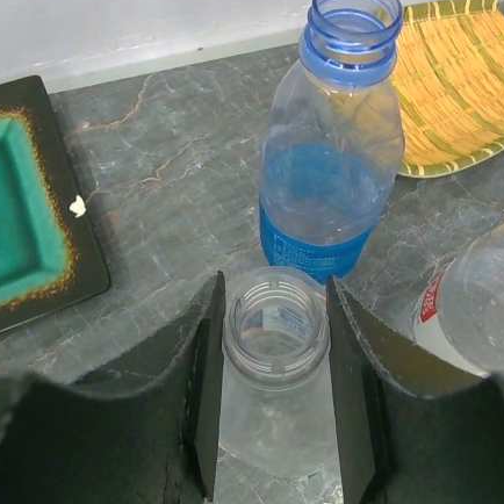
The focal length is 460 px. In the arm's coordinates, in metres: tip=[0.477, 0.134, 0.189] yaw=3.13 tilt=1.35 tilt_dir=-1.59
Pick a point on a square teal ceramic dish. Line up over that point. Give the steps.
Square teal ceramic dish: at (9, 253)
Spot straight below the gripper: (278, 293)
Offset right in the image ≈ -0.186 m
Offset up in the image ≈ 0.082 m
Image right, in the arm's axes = (cos(yaw), sin(yaw)) = (cos(3.13), sin(3.13)) = (-1.000, 0.012)
Image up, in the arm's axes = (-sin(yaw), cos(yaw)) = (-0.012, -1.000)
Move = offset right * image right + offset up * image up = -0.186 * (-1.000, 0.012) + 0.082 * (-0.012, -1.000) = (0.185, -0.084) m
Target = tip + move = (0.477, 0.134) + (0.185, -0.084) = (0.662, 0.050) m
Length of the move = sqrt(0.185^2 + (-0.084)^2) = 0.203 m
Lined up already (within 0.02 m)? 0.203 >= 0.02, so no
